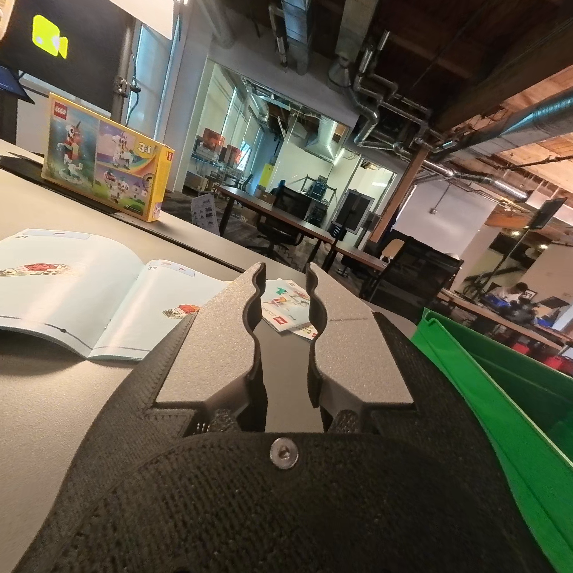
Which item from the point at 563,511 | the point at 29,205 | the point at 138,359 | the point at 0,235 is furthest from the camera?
the point at 29,205

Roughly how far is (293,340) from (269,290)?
126 millimetres

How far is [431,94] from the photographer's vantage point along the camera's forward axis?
3.900 meters

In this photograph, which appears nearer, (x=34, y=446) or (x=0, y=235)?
(x=34, y=446)

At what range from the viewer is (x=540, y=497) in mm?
112

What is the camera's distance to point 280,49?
142.44 inches

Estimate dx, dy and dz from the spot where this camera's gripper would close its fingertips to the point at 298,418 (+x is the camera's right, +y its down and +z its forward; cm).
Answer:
(1.0, 12.2, 4.4)

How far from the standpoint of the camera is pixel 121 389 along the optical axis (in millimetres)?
67

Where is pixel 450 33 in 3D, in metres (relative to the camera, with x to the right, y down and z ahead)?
(1.966, -3.028, 2.882)

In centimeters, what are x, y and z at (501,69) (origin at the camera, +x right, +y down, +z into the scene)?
(244.4, -246.8, 273.3)

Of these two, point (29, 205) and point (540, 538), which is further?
point (29, 205)

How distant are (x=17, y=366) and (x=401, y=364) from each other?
0.694ft

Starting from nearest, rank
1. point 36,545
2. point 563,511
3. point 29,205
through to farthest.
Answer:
point 36,545 → point 563,511 → point 29,205

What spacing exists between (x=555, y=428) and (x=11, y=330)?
542mm

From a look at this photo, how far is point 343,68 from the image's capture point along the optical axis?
140.40 inches

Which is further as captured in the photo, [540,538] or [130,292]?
[130,292]

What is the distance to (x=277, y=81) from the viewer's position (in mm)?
4224

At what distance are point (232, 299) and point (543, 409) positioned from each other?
406mm

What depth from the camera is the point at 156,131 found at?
4341 millimetres

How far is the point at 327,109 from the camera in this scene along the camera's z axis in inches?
168.67

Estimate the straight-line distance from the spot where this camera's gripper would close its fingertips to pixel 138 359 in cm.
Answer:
13.3

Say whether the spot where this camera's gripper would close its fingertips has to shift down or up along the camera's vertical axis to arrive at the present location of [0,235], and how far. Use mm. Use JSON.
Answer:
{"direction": "up", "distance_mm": 38}

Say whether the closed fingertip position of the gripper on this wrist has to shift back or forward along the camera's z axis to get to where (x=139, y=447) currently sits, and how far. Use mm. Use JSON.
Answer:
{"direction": "back", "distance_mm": 99}

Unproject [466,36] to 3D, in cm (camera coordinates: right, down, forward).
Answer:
(215.1, -298.8, 287.1)

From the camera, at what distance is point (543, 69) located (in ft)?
7.461

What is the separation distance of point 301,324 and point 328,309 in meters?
0.250

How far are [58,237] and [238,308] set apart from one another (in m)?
0.284
